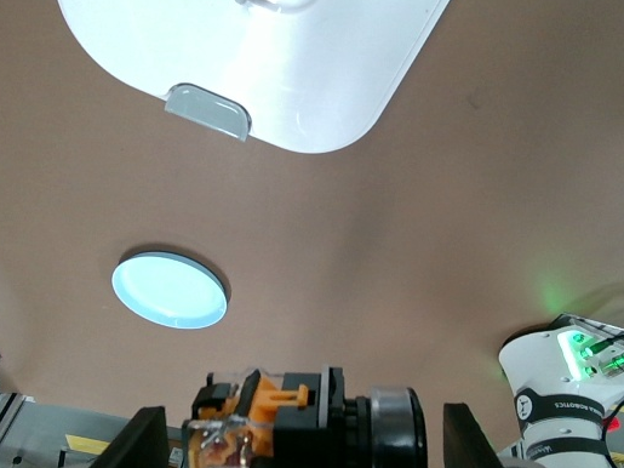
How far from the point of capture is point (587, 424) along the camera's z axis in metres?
0.639

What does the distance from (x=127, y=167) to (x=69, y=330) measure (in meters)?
0.469

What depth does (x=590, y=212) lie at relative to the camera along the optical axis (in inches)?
22.82

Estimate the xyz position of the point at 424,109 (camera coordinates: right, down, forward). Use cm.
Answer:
(12.3, -13.5, 50.8)

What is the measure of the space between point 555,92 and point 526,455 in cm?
51.3

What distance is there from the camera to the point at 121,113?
0.559m

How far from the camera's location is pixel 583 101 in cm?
47.9

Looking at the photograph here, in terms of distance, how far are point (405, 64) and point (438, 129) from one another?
20.7cm

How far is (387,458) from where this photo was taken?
0.215 meters

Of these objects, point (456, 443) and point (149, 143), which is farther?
point (149, 143)

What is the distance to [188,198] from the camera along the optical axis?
64.1 cm

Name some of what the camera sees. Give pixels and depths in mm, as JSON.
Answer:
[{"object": "switch", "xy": [279, 423], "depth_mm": 216}]

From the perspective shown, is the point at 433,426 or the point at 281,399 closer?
the point at 281,399

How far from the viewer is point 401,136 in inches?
21.05

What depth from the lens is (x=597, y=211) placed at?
57.7 centimetres

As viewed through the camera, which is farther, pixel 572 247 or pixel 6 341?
pixel 6 341

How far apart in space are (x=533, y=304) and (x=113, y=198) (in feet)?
2.117

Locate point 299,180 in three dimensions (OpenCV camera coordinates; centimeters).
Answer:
(-1.5, -6.8, 59.6)
